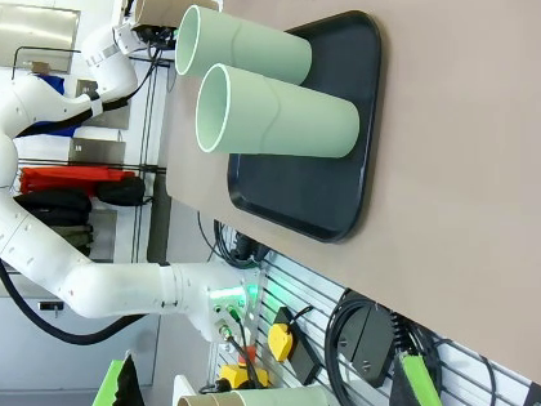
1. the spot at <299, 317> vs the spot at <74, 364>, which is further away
The spot at <74, 364>.
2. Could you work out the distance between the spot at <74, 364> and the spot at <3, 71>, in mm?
3024 millimeters.
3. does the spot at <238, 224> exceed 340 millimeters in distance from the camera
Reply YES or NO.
YES.
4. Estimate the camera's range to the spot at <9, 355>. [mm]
4064 millimeters.
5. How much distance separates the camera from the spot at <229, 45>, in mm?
520 millimeters.
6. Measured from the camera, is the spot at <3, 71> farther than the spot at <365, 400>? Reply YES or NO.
YES.
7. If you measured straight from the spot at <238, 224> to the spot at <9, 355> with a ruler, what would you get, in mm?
4477 millimeters.
